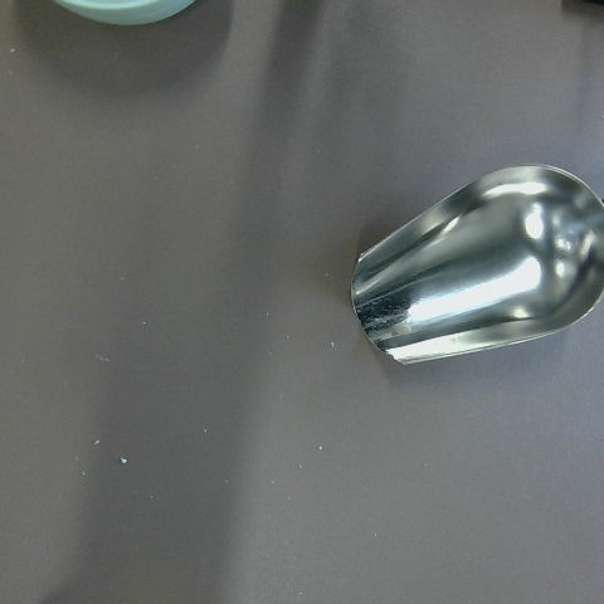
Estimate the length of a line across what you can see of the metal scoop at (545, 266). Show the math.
Physical span ≈ 9.3 cm
Edge pixels: (526, 165), (558, 329)
Span in the image = √((558 − 526)² + (329 − 165)²) = 167 px
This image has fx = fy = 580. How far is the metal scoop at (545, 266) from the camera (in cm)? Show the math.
Distance from the camera = focal length × physical span / span in the image = 580 × 9.3 / 167 = 32.3 cm
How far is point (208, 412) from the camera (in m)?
0.35
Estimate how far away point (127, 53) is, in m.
0.36
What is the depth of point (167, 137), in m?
0.36
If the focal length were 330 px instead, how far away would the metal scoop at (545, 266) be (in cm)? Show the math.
Distance from the camera = focal length × physical span / span in the image = 330 × 9.3 / 167 = 18.4 cm
